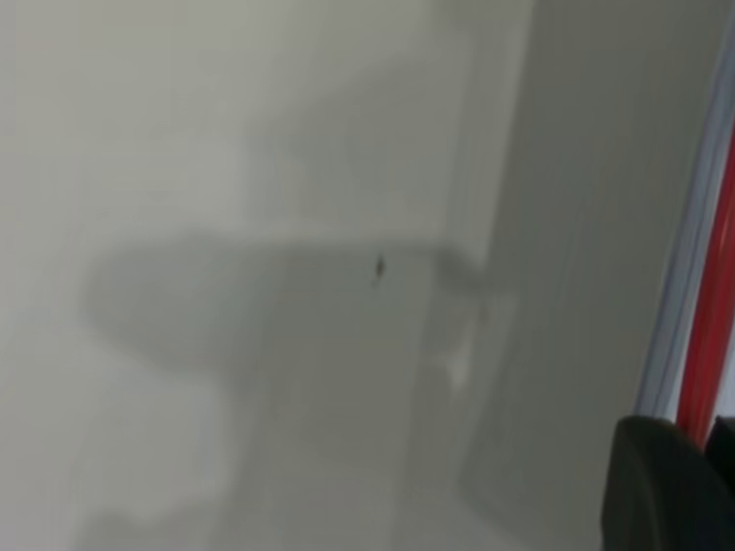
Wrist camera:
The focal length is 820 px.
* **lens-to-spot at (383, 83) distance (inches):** 8
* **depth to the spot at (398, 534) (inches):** 8
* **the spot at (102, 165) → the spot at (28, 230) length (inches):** 1
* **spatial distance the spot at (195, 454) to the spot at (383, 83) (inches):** 4
